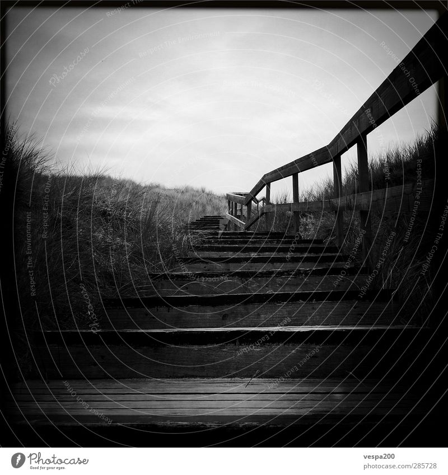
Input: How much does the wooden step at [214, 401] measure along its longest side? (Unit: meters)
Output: approx. 1.21m
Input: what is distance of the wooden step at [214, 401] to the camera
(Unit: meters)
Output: approx. 1.40m
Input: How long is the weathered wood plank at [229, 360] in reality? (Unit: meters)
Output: approx. 1.22m
